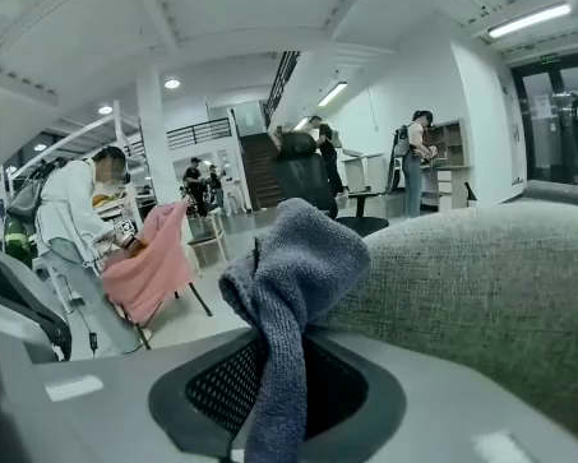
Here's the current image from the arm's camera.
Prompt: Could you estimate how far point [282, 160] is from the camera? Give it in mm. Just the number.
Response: 1336

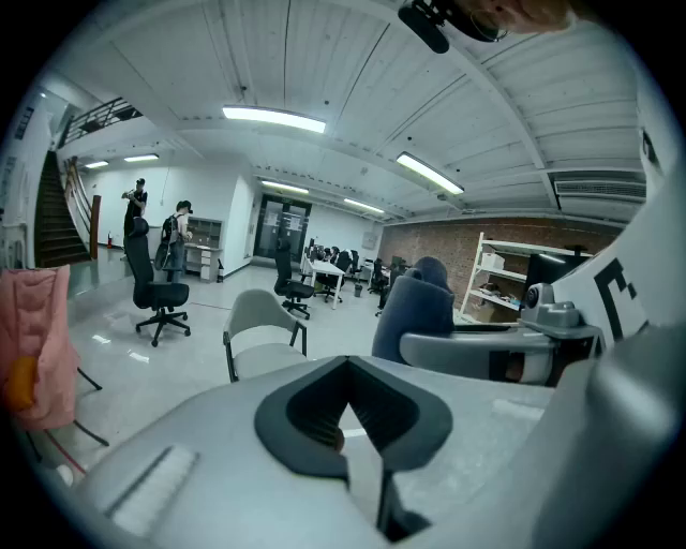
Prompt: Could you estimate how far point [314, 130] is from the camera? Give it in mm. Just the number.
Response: 1451

